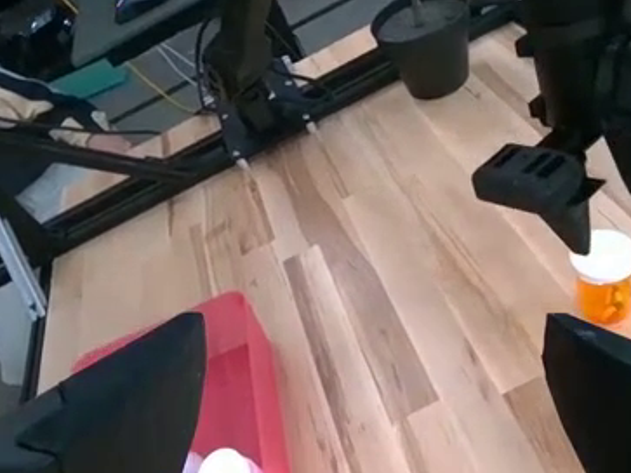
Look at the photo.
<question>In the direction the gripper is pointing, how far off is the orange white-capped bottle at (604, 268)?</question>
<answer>27.0 centimetres</answer>
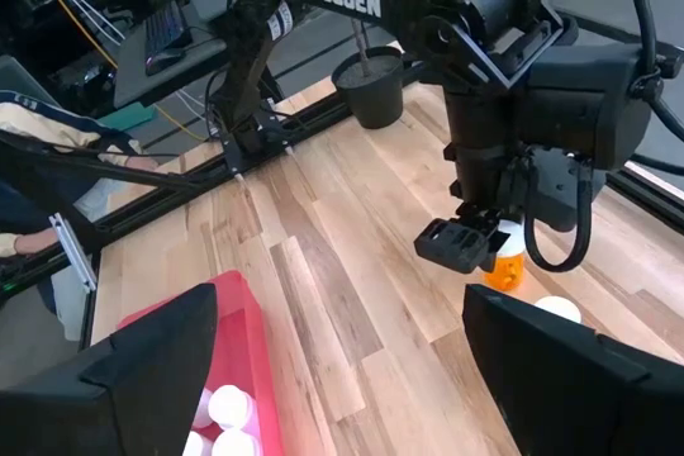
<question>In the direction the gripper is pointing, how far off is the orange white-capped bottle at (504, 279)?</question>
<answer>28.7 centimetres</answer>
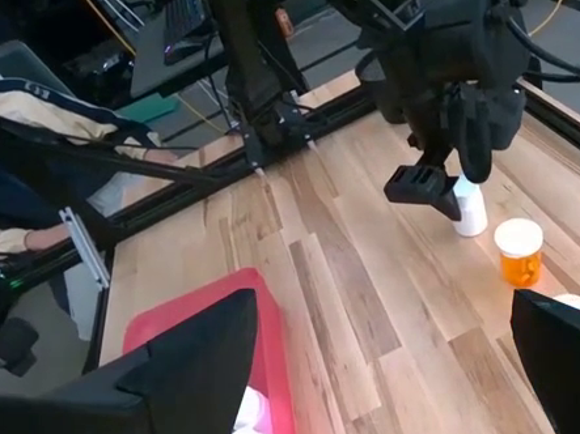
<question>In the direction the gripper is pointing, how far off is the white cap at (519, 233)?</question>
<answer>29.8 centimetres</answer>
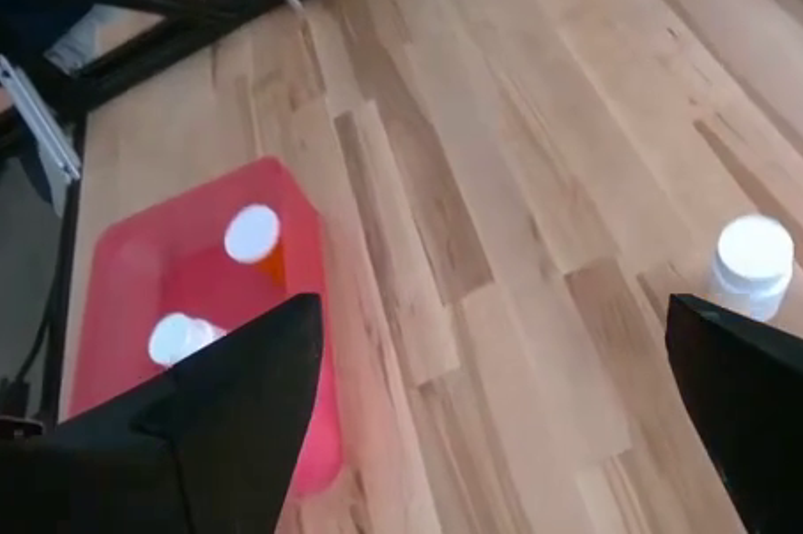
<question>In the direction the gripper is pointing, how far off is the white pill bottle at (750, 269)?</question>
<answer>16.7 centimetres</answer>
